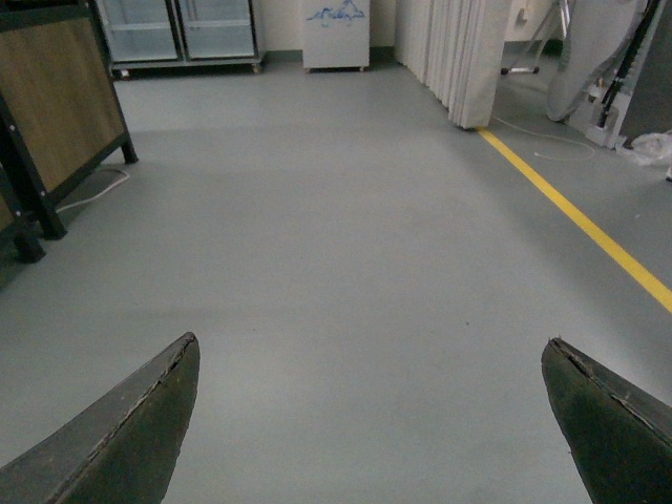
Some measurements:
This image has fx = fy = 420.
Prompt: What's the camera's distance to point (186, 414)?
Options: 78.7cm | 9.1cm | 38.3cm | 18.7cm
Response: 9.1cm

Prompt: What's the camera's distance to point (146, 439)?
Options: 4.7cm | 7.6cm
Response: 7.6cm

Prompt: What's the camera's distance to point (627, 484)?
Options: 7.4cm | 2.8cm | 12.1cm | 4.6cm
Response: 7.4cm

